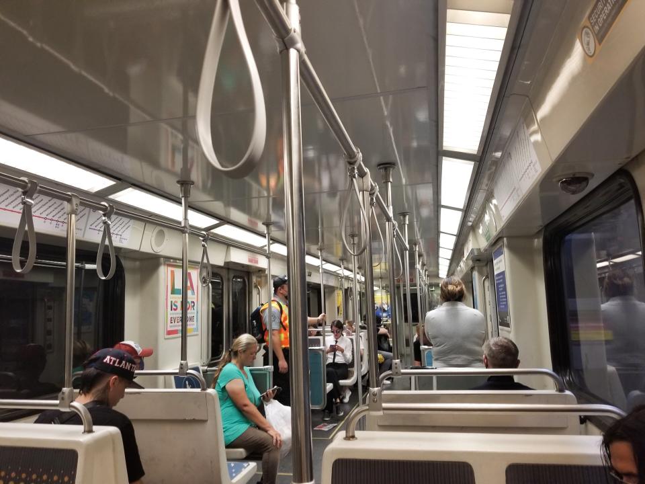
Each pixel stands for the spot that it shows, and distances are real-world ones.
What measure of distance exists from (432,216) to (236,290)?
3057mm

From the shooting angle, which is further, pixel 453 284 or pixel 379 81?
pixel 453 284

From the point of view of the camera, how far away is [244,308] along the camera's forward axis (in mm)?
7137

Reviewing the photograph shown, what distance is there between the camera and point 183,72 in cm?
200

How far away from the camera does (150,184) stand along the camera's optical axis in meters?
3.87

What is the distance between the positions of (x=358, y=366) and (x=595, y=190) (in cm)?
195

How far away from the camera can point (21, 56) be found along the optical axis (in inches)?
73.2

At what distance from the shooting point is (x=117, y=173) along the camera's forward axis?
355 centimetres

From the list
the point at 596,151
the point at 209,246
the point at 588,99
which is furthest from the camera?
the point at 209,246

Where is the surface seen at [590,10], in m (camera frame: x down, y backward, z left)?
(-0.67, -1.37, -0.78)

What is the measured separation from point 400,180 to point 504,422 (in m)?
2.47

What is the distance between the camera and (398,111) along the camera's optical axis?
98.1 inches

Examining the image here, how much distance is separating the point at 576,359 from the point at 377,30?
2.94 meters

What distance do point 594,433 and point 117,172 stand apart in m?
3.61

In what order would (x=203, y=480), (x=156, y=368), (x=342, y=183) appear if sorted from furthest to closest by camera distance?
(x=156, y=368)
(x=342, y=183)
(x=203, y=480)

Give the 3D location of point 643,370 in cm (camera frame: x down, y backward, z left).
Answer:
(67, -248, -169)

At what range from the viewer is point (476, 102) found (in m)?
2.40

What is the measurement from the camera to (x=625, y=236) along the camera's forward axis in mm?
2486

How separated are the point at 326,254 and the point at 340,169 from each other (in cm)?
580

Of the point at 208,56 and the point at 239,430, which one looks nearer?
the point at 208,56

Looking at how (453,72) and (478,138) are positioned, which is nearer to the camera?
(453,72)

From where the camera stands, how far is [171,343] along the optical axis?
198 inches

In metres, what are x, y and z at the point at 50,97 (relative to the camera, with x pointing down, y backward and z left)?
(-0.69, -2.24, 1.29)
